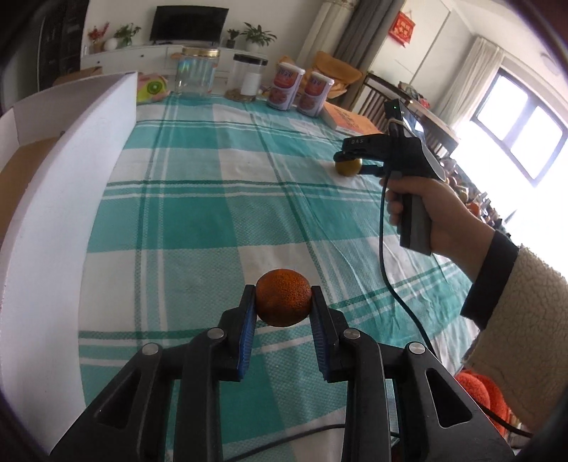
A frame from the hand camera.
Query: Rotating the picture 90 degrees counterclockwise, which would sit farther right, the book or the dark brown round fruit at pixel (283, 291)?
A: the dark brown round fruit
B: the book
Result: A
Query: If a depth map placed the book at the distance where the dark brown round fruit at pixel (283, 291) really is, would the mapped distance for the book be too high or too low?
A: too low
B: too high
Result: A
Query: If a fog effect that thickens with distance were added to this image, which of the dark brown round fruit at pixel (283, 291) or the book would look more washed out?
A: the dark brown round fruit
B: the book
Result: B
